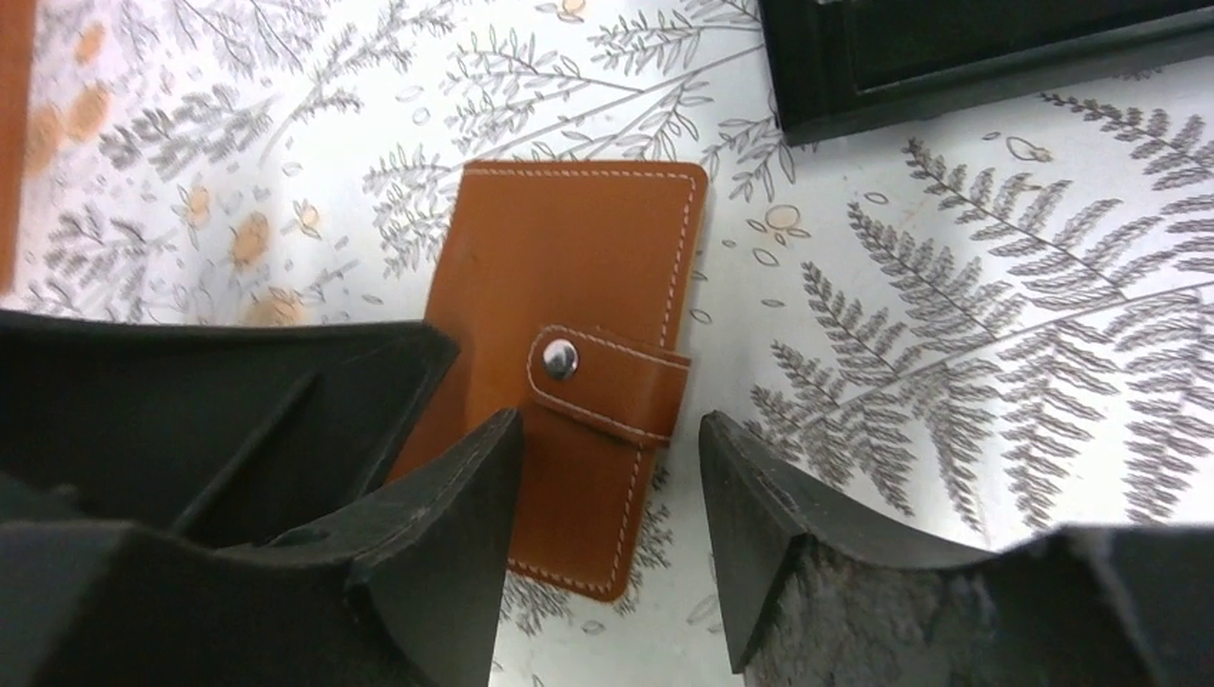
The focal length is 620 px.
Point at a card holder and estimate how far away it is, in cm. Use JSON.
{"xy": [571, 272], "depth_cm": 15.5}
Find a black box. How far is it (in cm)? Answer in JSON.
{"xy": [988, 43], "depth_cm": 11.2}
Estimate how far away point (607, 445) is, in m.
0.143
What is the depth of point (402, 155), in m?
0.208
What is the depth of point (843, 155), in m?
0.152
